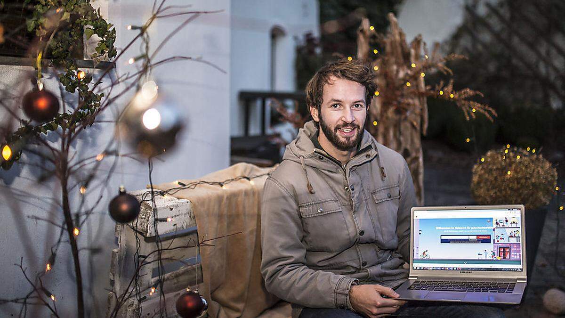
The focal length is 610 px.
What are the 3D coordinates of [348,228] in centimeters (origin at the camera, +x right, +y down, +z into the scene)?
(28, 29, 258)

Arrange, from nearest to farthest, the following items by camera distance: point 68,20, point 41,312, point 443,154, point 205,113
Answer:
point 68,20
point 41,312
point 205,113
point 443,154

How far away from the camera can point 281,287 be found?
245 centimetres

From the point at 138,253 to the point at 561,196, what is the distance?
8.41ft

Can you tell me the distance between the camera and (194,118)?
3.71m

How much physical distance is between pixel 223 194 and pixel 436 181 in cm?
656

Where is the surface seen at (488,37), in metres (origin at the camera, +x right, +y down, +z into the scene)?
(4.04, -2.38, 11.98)

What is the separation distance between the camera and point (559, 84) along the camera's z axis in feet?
34.9

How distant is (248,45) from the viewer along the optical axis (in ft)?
32.1

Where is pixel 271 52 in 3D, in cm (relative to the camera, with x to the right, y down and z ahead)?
(-20, -200, 1141)

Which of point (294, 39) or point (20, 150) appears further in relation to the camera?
point (294, 39)

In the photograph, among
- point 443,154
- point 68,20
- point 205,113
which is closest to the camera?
point 68,20

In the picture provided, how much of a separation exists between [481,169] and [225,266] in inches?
74.6

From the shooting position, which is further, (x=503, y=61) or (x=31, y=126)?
(x=503, y=61)

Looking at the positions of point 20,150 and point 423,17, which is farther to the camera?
point 423,17

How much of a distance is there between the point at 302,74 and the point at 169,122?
8497 mm

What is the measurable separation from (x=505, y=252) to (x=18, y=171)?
1.99m

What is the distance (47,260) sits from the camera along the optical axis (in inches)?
102

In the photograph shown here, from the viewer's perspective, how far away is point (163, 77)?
3.38 metres

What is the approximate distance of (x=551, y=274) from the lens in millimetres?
4309

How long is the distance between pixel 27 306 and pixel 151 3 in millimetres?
1649

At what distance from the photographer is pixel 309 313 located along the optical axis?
246 centimetres

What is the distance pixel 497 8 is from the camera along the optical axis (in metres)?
12.0
